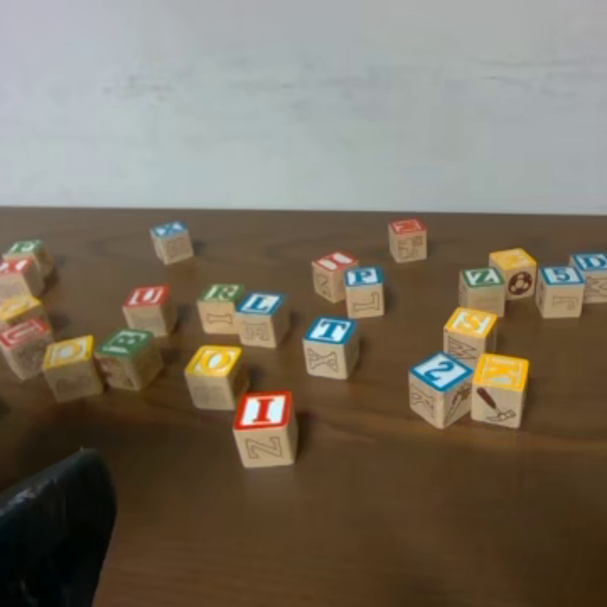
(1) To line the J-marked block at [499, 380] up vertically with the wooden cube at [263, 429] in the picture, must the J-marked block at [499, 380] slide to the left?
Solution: yes
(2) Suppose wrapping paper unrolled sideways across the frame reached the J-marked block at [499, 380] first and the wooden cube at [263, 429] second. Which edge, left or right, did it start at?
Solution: right
